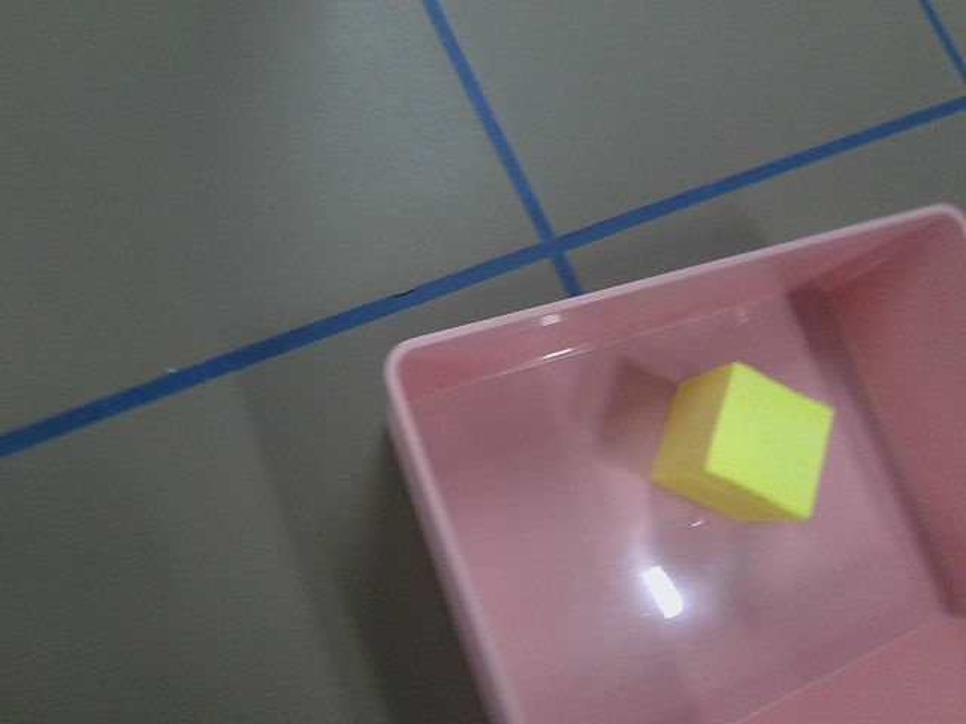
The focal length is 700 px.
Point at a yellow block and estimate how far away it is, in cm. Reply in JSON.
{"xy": [743, 444], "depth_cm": 35.8}
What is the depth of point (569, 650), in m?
0.371
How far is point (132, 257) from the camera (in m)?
0.361
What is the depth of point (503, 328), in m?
0.299
